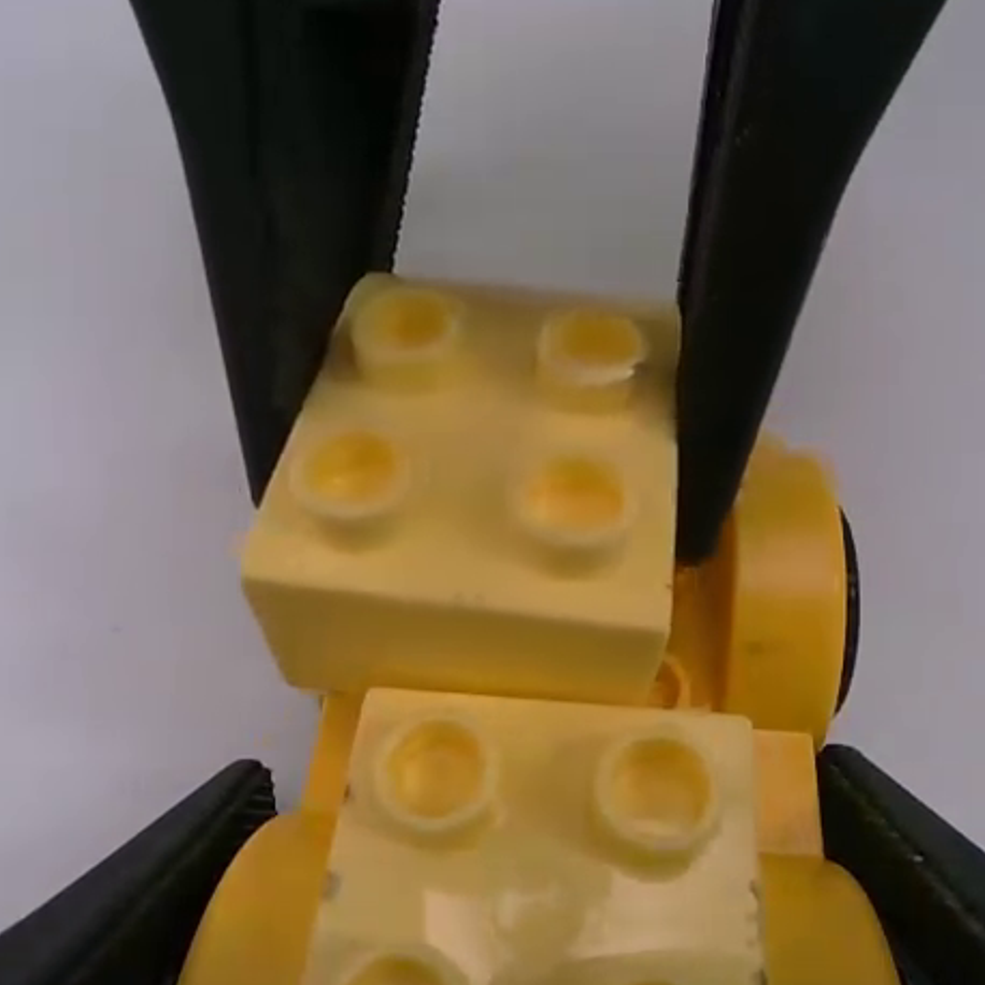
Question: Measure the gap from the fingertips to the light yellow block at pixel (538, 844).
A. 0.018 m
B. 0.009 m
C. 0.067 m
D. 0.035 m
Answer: D

